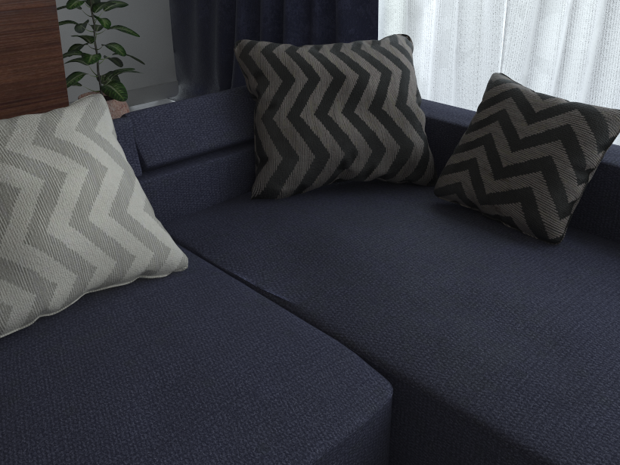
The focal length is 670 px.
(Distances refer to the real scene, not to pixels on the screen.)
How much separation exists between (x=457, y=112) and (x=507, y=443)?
121 cm

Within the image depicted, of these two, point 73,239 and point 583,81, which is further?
point 583,81

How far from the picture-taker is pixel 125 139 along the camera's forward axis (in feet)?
5.70

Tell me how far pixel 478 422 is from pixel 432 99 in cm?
187

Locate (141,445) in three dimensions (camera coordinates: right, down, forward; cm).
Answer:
(-27, 34, 112)

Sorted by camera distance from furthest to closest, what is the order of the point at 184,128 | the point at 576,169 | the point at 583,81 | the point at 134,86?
the point at 134,86 → the point at 583,81 → the point at 184,128 → the point at 576,169

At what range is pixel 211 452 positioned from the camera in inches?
44.2

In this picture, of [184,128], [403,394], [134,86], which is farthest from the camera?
[134,86]

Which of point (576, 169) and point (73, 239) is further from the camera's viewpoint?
point (576, 169)

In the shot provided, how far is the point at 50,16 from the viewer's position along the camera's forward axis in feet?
7.94

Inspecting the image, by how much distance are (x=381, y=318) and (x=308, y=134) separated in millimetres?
684

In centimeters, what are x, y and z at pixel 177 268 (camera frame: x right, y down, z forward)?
(-31, 8, 159)

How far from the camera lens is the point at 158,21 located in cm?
390

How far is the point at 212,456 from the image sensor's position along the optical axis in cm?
112

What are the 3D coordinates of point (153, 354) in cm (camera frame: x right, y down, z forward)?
(-30, 23, 132)

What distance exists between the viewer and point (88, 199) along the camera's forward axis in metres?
1.44

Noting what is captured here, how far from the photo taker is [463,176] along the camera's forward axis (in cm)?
185

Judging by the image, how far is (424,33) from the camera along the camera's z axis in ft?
9.17

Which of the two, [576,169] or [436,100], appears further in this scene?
[436,100]

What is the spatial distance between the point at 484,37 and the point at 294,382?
1842 millimetres

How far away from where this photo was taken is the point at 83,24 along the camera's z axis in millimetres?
3222

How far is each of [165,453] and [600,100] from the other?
6.35 feet

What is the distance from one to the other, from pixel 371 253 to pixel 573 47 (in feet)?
4.20
